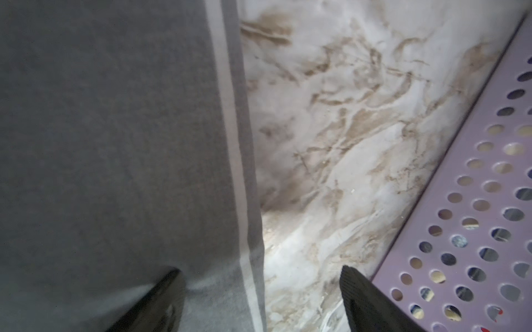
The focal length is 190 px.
Query: What is the fingertip distance to the grey cloth seen at (119,201)?
Result: 72 millimeters
